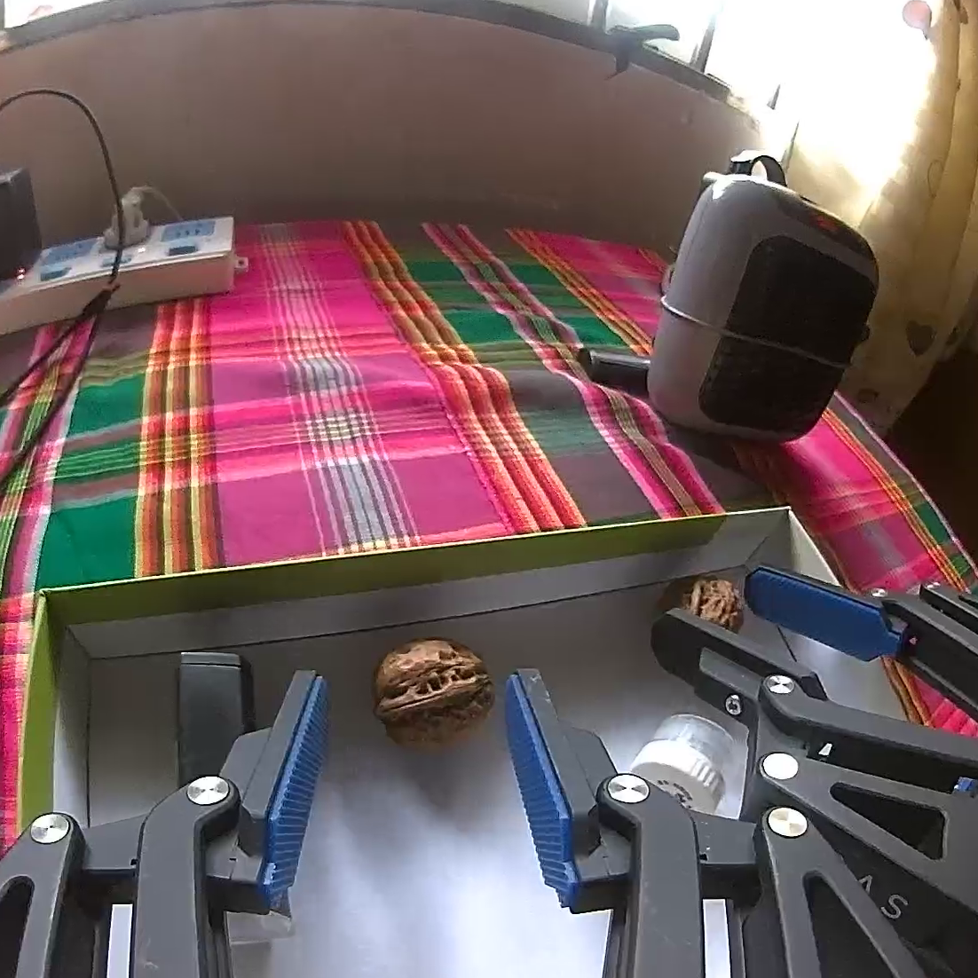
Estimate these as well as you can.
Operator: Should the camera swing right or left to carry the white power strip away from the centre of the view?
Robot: Right
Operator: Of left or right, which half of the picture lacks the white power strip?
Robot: Right
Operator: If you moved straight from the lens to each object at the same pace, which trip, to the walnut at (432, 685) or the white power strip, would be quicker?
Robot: The walnut
